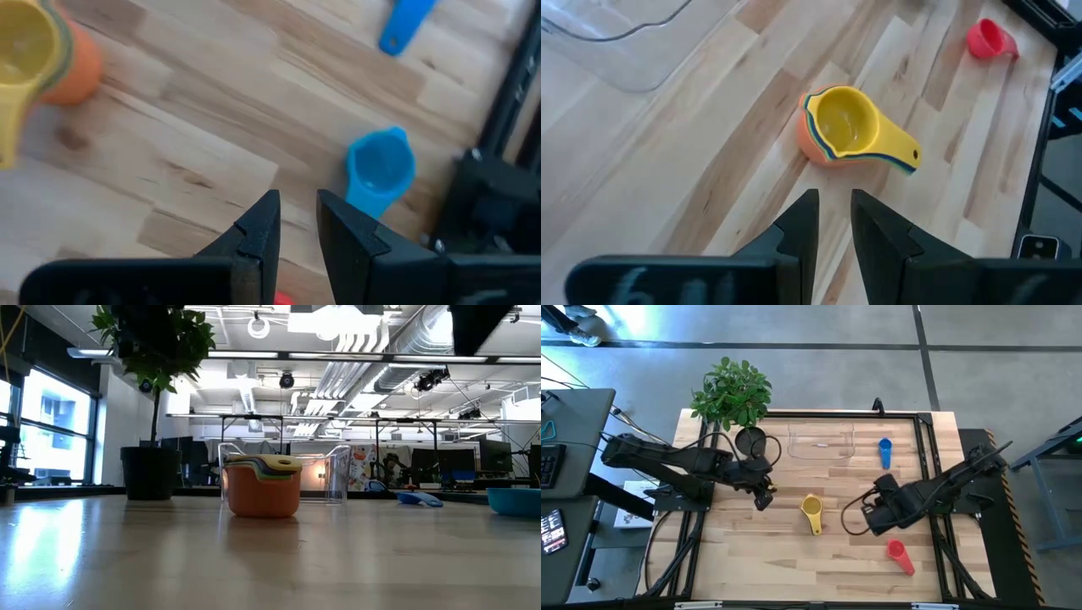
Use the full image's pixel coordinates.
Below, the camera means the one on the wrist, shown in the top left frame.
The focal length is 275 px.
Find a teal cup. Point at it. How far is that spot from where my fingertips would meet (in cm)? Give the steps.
Where the fingertips would meet: at (302, 200), depth ≈ 10.9 cm
Teal cup: at (380, 170), depth ≈ 30.2 cm
Forward = object depth − fingertip depth = 30.2 − 10.9 = 19.3 cm
Right of the fingertips ≈ 10.5 cm
Down from the fingertips ≈ 0.0 cm
Straight-line distance = √(forward² + right² + down²) = √(19.3² + 10.5² + 0.0²) = 22.0 cm
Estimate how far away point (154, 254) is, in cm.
28.1
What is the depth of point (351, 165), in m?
0.27
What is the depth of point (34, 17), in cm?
21.6
